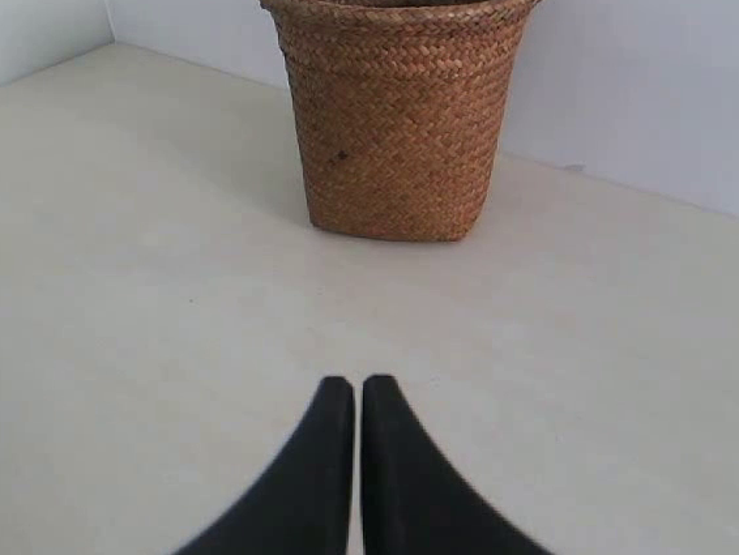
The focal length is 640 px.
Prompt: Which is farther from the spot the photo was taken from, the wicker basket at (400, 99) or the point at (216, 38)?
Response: point at (216, 38)

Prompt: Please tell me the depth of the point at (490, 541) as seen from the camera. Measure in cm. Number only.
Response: 6.9

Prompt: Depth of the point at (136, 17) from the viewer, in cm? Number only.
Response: 105.3

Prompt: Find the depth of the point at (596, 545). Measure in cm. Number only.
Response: 40.2

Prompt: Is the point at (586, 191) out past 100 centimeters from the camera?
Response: No

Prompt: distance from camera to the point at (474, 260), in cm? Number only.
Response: 61.8

